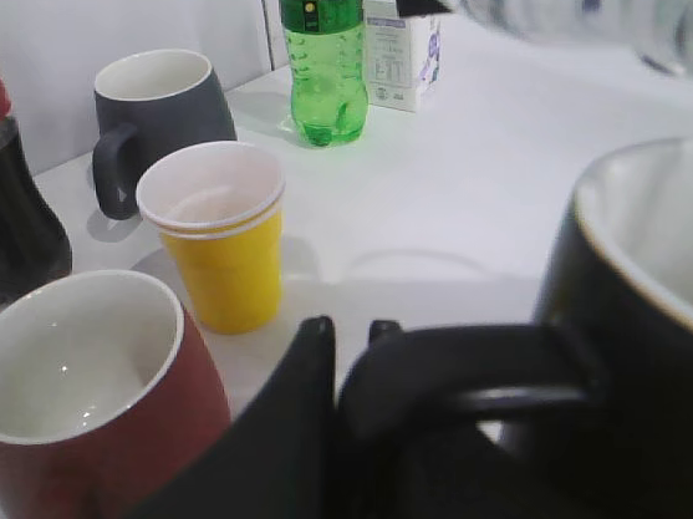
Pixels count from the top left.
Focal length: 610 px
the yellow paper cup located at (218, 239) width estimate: 5.8 cm
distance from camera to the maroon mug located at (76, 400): 25.5 cm
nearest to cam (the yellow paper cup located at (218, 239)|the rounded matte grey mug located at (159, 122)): the yellow paper cup
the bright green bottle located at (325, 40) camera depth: 43.0 cm
